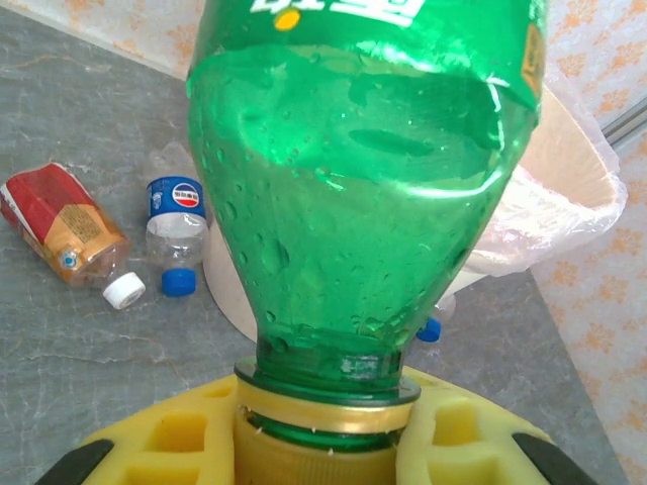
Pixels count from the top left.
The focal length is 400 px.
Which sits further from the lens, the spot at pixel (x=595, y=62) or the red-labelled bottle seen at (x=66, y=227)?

I'd go with the spot at pixel (x=595, y=62).

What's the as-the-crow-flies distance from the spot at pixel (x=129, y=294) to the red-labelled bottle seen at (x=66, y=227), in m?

About 0.072 m, straight-line.

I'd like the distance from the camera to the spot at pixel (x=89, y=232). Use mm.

The depth is 318 mm.

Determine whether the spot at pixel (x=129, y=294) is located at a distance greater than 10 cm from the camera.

Yes

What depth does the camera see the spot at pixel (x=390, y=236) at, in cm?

It's about 6.1 cm away.

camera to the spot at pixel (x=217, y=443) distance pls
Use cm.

The camera is 6.2 cm from the spot at pixel (x=217, y=443).

